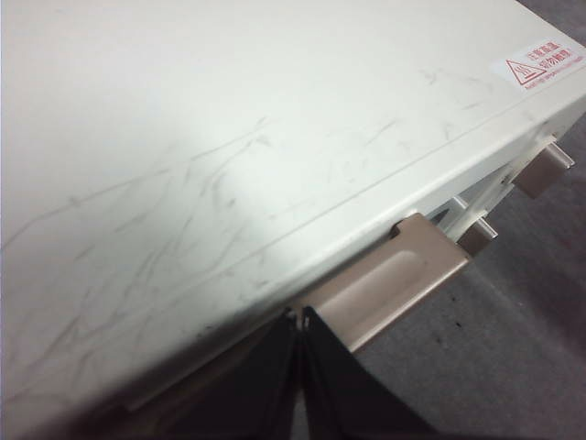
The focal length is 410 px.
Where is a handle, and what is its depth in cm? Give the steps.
Pixel: (394, 285)
Edge pixels: (365, 258), (406, 310)
Span in the image = sqrt((406 - 365)^2 + (310 - 258)^2) = 66 px
True span ≈ 2.2 cm
Depth = focal length * true span / span in the image = 410 * 2.2 / 66 = 13.7 cm
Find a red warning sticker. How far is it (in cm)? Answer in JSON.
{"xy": [540, 64], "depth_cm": 20.5}
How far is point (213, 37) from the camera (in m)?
0.177
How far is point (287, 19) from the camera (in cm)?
19.2
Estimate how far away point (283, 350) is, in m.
0.092
